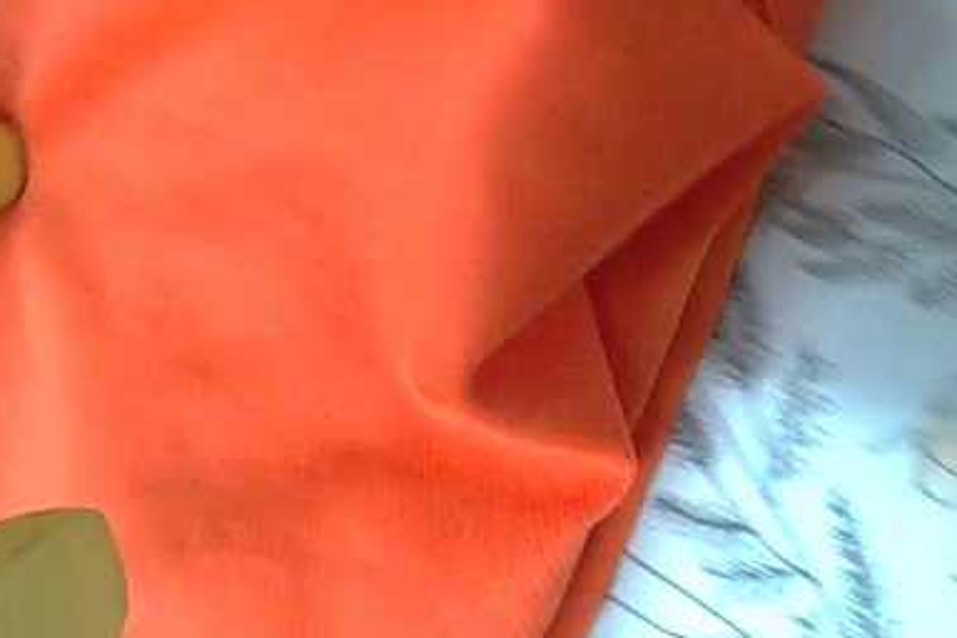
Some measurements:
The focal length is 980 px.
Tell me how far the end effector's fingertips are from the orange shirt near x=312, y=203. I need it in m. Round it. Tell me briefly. It's 0.09 meters.
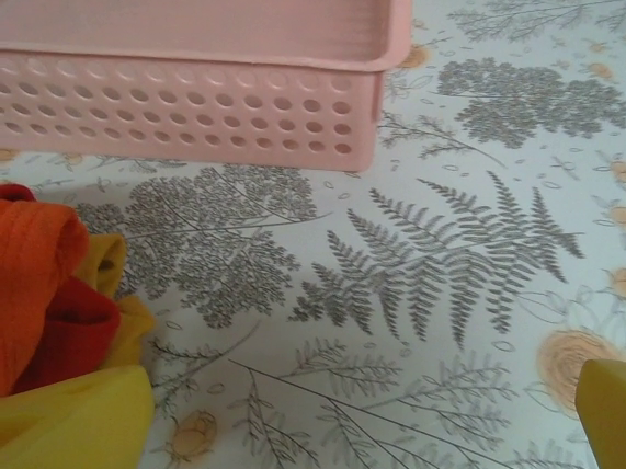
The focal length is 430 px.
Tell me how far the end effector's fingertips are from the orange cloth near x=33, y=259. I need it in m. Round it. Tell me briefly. It's 0.10 meters.
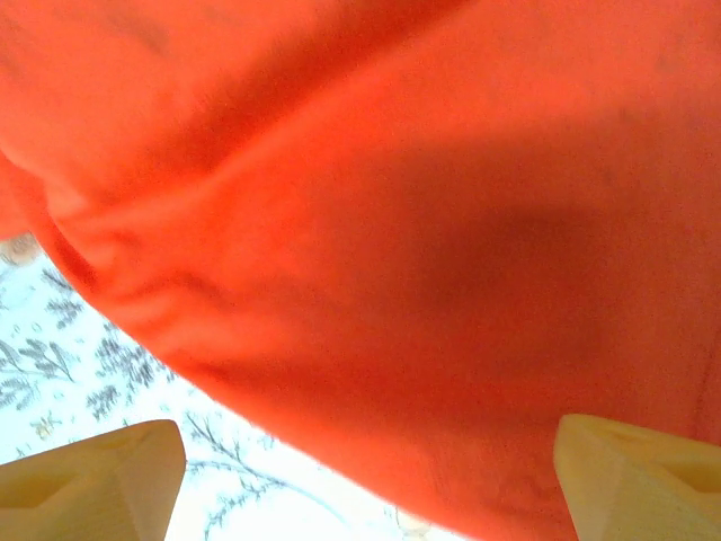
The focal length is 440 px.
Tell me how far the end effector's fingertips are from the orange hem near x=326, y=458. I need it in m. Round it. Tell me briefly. It's 0.08 meters.
